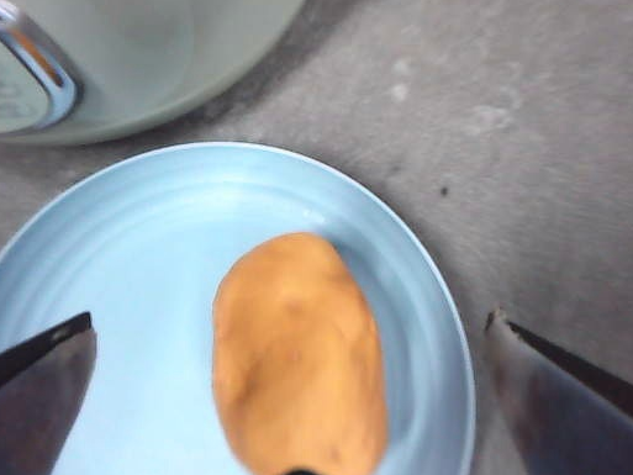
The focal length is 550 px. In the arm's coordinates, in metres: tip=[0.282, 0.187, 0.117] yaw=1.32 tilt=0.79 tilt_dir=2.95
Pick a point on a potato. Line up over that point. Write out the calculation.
Potato: at (300, 359)
Where the gripper would land: (298, 359)
Gap right in the picture ≈ 0.001 m
Gap up in the picture ≈ 0.000 m
Picture right, in the arm's axes = (cos(yaw), sin(yaw)) = (cos(1.32), sin(1.32)) = (0.248, 0.969)
Picture up, in the arm's axes = (-sin(yaw), cos(yaw)) = (-0.969, 0.248)
Move = gap right * picture right + gap up * picture up = 0.001 * (0.248, 0.969) + 0.000 * (-0.969, 0.248) = (0.000, 0.001) m
Target = tip + move = (0.282, 0.187) + (0.000, 0.001) = (0.282, 0.188) m
Distance to move = sqrt(0.000^2 + 0.001^2) = 0.001 m
Already lined up (within 0.02 m)? 0.001 < 0.02, so yes
